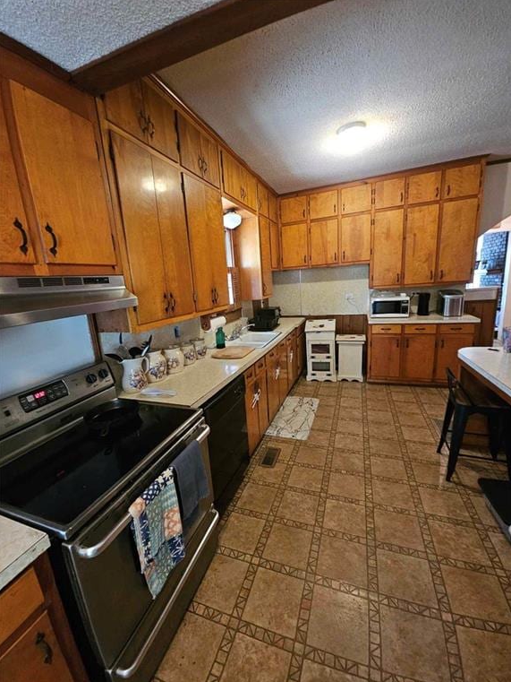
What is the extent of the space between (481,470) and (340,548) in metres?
1.36

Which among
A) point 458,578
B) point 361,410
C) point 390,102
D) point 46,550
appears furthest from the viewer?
point 361,410

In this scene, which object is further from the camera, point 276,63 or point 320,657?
point 276,63

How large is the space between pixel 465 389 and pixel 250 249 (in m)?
2.56

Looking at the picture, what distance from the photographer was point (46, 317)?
1.01 metres

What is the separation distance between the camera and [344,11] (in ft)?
4.11

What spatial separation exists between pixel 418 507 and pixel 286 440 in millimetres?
1153

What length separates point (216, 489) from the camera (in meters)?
1.71

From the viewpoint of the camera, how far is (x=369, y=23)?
1.33 m

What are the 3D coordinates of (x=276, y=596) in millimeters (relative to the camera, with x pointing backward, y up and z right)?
(-1369, -1269, 106)

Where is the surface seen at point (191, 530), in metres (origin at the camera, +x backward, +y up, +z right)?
(-1.34, -0.92, -0.31)

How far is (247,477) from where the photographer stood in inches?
87.3

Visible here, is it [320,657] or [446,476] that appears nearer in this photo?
[320,657]

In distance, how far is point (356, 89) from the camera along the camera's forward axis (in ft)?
5.85

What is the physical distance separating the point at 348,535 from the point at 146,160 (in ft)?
8.20

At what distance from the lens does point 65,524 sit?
793mm

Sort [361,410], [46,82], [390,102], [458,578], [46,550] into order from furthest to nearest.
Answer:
1. [361,410]
2. [390,102]
3. [458,578]
4. [46,82]
5. [46,550]

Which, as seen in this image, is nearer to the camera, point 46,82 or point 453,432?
point 46,82

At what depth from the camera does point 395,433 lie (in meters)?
2.69

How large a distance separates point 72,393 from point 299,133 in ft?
8.33

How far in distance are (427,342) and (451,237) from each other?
1.31 metres

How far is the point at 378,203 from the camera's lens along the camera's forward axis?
3.57 metres

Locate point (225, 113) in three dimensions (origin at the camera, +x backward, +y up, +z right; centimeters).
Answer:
(-196, 162, -21)
